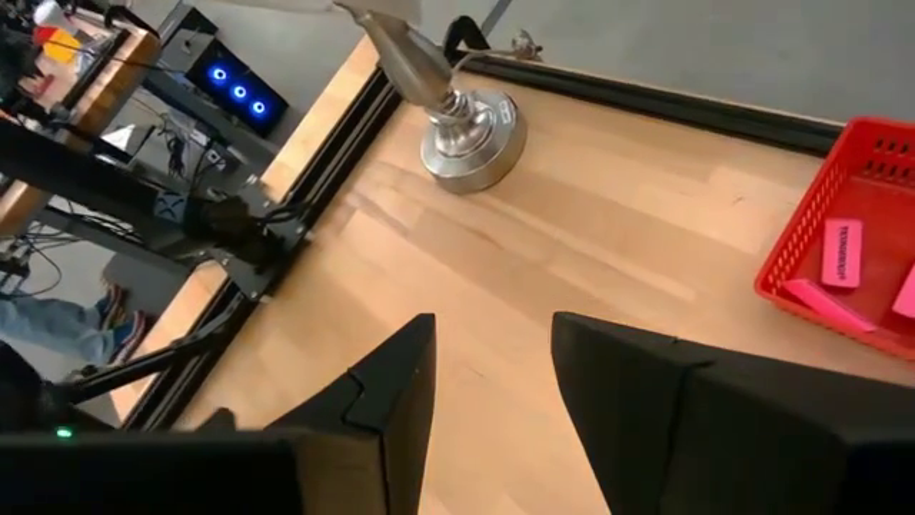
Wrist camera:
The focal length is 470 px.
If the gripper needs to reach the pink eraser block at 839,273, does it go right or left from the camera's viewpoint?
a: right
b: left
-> a
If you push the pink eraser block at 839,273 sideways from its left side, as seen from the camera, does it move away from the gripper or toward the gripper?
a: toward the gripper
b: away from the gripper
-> b
